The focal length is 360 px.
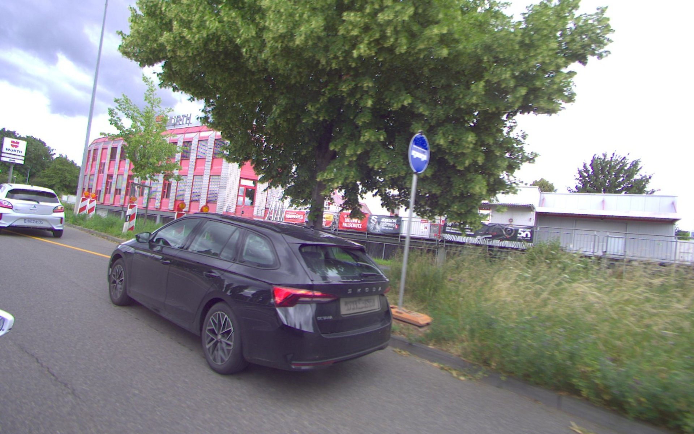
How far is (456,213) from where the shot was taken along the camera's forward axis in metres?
6.73

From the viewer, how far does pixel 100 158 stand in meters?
38.2

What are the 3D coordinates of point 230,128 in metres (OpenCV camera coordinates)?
(-3.15, -2.50, 9.47)

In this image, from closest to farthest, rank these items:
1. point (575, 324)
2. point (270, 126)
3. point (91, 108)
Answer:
point (575, 324) < point (270, 126) < point (91, 108)

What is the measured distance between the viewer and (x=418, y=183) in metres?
6.08

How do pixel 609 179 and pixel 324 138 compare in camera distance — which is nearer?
pixel 324 138

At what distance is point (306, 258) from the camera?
3095 mm

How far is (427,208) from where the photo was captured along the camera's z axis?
27.7 feet

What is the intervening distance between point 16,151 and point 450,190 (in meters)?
67.3

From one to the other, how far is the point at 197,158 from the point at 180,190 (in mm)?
3055

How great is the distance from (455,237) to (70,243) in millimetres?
14836

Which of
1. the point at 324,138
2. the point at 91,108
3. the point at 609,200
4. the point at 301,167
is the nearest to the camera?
the point at 324,138

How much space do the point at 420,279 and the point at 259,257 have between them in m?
4.80

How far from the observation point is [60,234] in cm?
1104

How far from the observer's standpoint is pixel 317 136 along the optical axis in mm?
8213

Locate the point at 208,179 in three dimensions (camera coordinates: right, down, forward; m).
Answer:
(-10.95, -3.58, 27.85)

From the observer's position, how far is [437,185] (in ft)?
22.2

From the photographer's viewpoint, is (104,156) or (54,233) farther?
(104,156)

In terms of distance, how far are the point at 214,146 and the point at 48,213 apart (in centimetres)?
1827

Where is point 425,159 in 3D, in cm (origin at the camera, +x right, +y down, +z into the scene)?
(124, -105, 577)

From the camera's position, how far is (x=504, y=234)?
15.9 m

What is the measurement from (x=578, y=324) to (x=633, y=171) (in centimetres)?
5506
